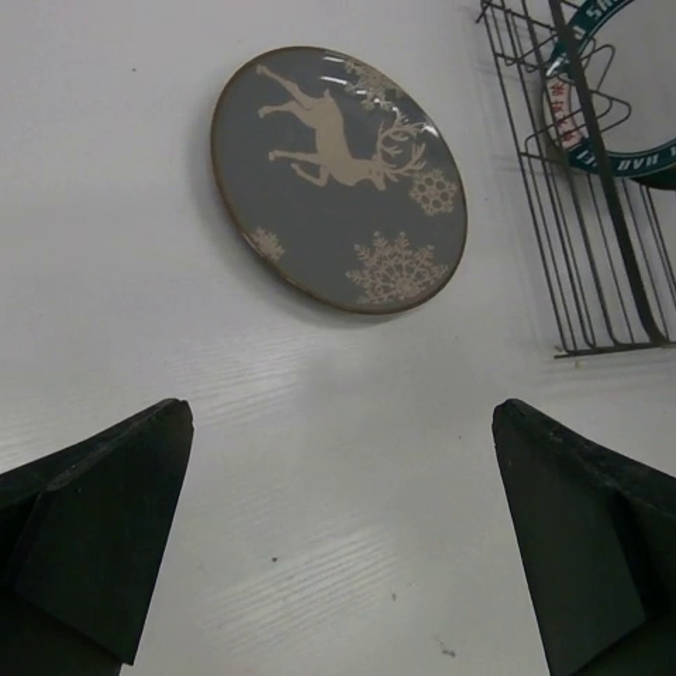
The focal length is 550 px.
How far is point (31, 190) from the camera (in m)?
0.306
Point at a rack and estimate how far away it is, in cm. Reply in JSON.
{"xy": [642, 302], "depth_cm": 40.5}
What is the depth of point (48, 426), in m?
0.283
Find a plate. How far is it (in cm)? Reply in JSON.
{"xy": [338, 182], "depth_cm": 41.2}
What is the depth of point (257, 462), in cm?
33.5
